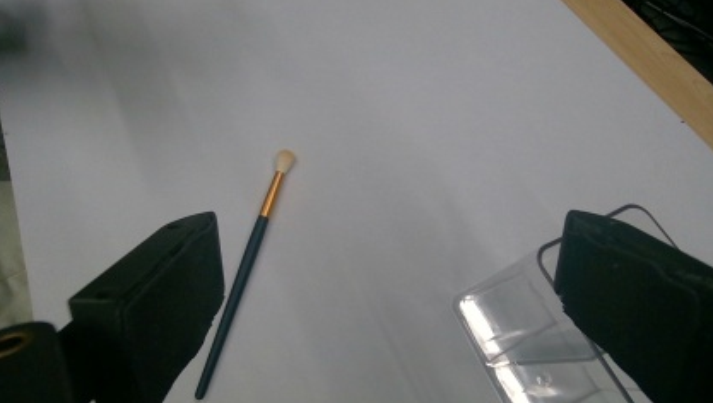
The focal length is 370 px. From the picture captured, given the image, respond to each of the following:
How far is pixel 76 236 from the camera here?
228 mm

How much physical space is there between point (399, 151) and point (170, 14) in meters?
0.231

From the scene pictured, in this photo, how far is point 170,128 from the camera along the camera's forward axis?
10.57 inches

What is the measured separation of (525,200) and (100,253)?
29.0 centimetres

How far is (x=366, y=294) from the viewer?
0.233 metres

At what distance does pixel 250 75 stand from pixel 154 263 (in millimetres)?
261

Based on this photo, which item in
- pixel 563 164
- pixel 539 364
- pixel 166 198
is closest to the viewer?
pixel 539 364

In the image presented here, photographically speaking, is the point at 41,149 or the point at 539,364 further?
the point at 41,149

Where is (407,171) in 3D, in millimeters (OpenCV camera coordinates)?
(38, -22, 275)

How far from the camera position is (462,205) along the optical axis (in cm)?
26.8

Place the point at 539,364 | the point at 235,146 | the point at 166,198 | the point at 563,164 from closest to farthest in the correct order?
the point at 539,364 < the point at 166,198 < the point at 235,146 < the point at 563,164

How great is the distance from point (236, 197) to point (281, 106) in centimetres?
8.3

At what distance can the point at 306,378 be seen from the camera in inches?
8.24

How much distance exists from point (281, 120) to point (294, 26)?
102 millimetres

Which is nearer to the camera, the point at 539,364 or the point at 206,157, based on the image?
the point at 539,364

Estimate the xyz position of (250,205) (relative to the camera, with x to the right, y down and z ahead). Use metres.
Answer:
(-0.072, 0.003, 0.250)

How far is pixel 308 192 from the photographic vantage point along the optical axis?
0.851 feet

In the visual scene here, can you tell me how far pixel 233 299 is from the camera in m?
0.221

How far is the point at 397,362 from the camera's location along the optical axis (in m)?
0.218

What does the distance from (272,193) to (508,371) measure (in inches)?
7.25

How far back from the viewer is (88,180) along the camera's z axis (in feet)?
0.804

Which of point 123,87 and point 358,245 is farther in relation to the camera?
point 123,87

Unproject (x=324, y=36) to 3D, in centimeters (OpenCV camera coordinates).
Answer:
(-2.8, -14.4, 32.4)
